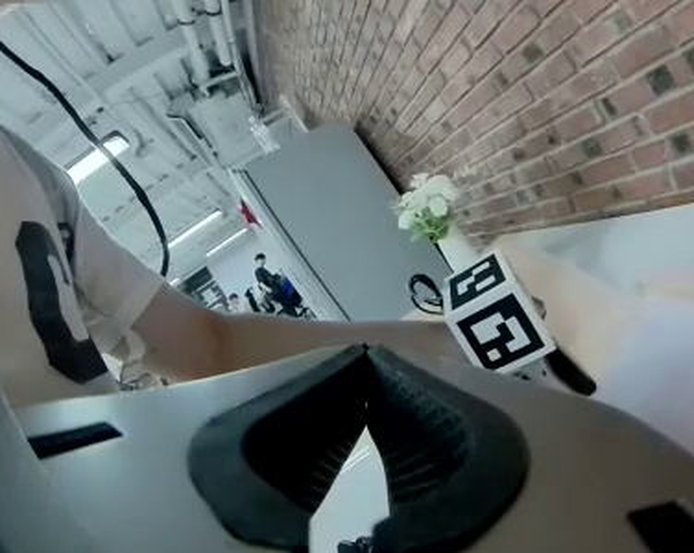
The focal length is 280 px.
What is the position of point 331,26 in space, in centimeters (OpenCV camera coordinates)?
(-7.9, -93.4, 79.5)

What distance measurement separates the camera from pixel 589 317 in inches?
13.47

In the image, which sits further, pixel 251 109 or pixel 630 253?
pixel 251 109

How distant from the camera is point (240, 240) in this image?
3.835 metres

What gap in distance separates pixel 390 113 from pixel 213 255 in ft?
11.600

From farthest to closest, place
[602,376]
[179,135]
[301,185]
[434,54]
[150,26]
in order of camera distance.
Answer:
1. [179,135]
2. [150,26]
3. [301,185]
4. [434,54]
5. [602,376]

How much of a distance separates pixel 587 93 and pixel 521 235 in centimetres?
46.8

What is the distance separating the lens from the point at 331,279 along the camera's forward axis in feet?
3.566

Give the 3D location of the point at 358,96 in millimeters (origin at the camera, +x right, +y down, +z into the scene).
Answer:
(41, -731, 988)

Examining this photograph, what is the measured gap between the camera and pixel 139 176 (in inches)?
110.28

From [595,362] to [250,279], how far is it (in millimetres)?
3938

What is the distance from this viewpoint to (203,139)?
2.403 m

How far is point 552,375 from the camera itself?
21.6cm

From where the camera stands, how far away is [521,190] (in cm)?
65.1

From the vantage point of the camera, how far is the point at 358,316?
1111mm

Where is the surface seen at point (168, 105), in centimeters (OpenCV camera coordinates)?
(-169.4, -148.0, 204.7)

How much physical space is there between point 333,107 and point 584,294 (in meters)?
1.320

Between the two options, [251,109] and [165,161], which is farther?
[165,161]

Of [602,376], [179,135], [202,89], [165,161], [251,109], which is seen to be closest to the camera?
[602,376]

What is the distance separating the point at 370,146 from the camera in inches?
47.21

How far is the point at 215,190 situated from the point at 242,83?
6.567ft

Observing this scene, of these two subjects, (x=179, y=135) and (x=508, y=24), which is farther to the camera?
(x=179, y=135)

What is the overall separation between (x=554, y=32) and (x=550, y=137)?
0.230m
